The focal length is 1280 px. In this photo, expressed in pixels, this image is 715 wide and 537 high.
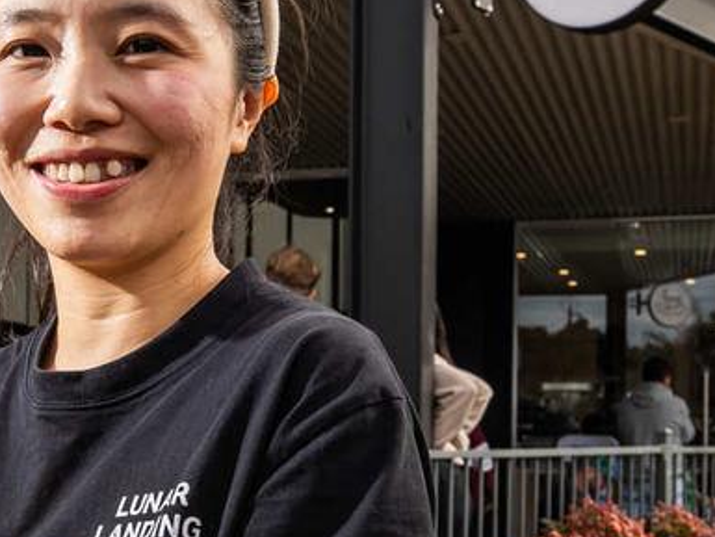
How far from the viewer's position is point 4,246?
1.60m

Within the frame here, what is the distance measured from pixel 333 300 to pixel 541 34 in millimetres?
5628

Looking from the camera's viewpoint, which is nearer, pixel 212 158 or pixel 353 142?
pixel 212 158

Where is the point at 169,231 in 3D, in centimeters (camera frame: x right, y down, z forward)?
(-16, -3, 104)

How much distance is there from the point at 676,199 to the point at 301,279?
912 centimetres

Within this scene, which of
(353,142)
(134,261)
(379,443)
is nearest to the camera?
(379,443)

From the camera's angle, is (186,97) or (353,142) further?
(353,142)

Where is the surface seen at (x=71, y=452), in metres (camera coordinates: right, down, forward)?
(-0.24, 0.15, 1.02)

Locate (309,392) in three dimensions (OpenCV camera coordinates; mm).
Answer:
(-36, 89, 907)

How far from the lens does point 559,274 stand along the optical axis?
15511 millimetres

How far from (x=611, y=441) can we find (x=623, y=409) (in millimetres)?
3527

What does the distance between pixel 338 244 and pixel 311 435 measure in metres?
12.8

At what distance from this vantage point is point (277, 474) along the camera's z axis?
0.87m

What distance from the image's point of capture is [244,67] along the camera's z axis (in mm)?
1119

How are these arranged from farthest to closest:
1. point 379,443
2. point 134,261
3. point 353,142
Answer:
point 353,142
point 134,261
point 379,443

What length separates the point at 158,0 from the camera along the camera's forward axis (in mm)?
1007

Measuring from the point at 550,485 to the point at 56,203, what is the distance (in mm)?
6310

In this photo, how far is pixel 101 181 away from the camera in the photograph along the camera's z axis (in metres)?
1.02

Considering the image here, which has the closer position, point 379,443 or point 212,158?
point 379,443

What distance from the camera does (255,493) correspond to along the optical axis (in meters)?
0.89

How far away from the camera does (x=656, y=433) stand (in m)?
10.9

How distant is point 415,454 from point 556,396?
581 inches

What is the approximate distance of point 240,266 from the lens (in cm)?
112
